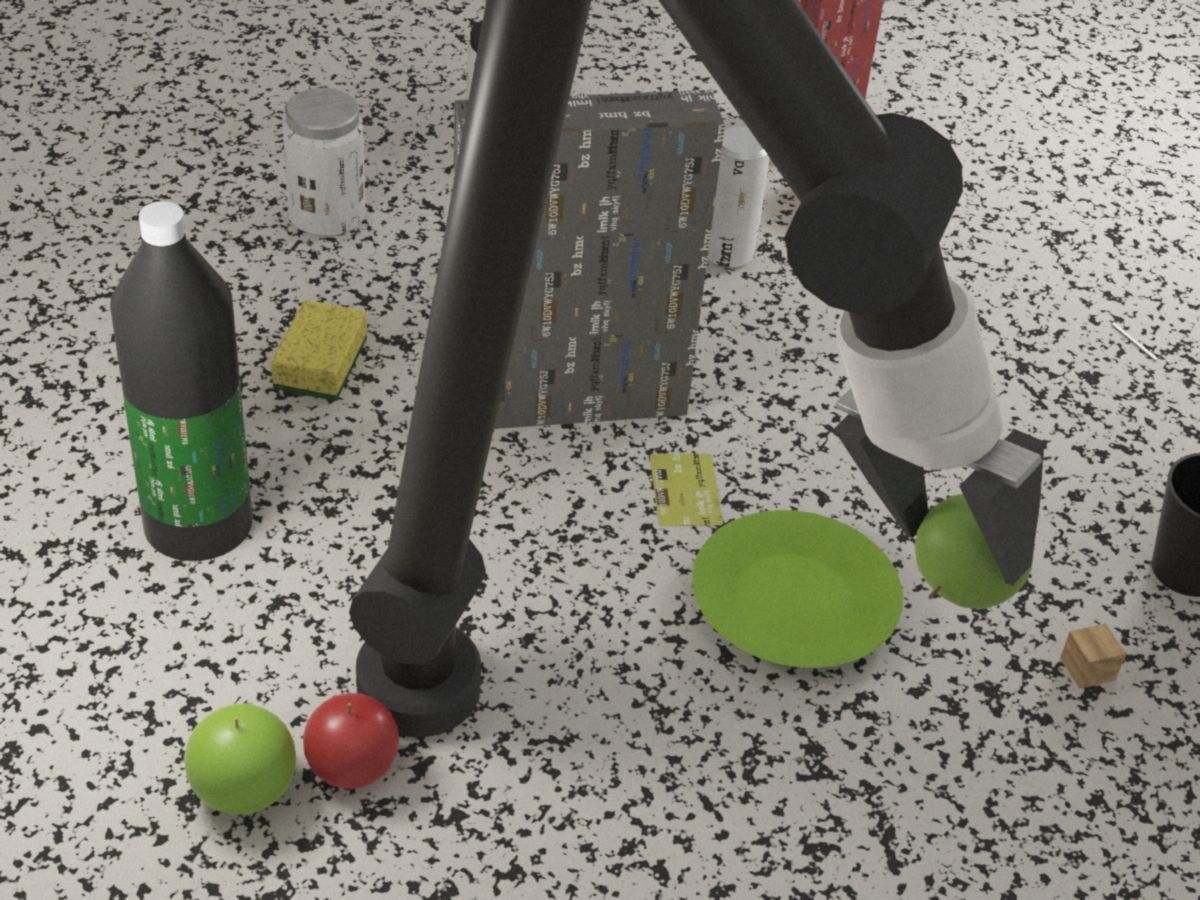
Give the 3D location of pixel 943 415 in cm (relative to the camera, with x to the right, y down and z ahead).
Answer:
(18.1, -1.8, 99.1)

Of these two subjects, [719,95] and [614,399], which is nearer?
[614,399]

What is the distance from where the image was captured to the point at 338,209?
1.792 meters

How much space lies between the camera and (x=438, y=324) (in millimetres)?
1131

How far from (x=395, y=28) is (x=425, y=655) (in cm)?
99.5

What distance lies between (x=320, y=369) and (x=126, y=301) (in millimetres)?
303

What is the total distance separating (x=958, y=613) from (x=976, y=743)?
131 mm

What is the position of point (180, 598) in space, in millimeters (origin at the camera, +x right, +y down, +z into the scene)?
(-329, 117, 1473)

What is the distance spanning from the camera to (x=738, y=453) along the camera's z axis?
1.633m

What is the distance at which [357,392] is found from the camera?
165.9 cm

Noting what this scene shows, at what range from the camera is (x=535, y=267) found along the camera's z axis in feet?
4.981

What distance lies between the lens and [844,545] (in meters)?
1.543

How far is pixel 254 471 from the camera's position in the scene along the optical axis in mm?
1579

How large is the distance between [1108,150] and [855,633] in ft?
2.584

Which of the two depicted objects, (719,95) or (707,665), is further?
(719,95)

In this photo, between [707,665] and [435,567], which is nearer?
[435,567]

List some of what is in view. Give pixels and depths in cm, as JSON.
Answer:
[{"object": "box", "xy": [616, 261], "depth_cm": 152.8}, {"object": "can", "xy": [738, 199], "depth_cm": 176.0}]

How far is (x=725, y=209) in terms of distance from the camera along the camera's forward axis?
1771 mm
